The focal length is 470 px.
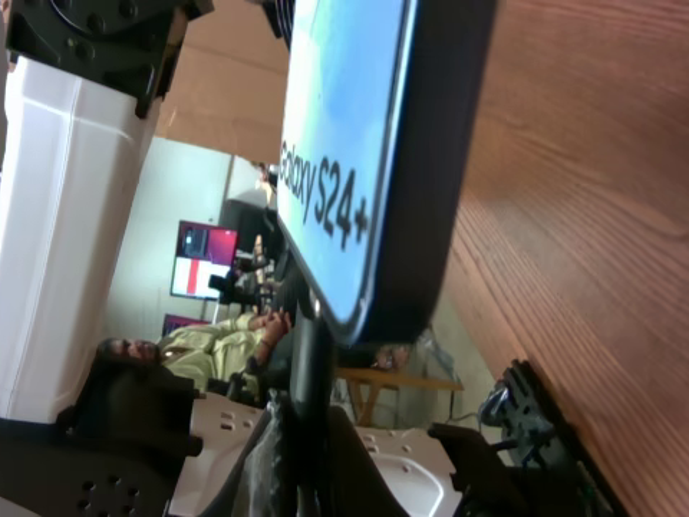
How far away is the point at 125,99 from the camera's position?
196 millimetres

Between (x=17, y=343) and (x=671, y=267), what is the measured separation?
46.2 cm

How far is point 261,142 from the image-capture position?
0.763 meters

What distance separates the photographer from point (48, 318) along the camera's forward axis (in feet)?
0.729

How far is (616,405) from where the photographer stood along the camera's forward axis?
41.7 cm

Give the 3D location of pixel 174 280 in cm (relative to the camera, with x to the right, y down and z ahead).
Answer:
(-112.6, 14.6, 301.1)

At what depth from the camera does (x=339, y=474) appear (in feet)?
0.214

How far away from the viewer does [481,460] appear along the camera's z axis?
364 mm

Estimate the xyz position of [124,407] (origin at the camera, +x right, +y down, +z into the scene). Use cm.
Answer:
(-13.0, 8.8, 26.6)

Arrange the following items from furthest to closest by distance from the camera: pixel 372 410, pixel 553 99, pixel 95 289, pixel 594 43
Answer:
1. pixel 372 410
2. pixel 553 99
3. pixel 594 43
4. pixel 95 289

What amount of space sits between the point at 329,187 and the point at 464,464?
349mm

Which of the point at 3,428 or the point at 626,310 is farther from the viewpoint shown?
the point at 626,310

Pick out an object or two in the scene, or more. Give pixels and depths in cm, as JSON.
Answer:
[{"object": "dark stem", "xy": [300, 365], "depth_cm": 8.8}]

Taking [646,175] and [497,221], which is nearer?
[646,175]

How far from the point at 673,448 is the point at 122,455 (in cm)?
39.1

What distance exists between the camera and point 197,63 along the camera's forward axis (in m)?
0.690

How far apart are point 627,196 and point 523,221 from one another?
14.3cm

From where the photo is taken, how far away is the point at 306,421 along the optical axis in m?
0.084
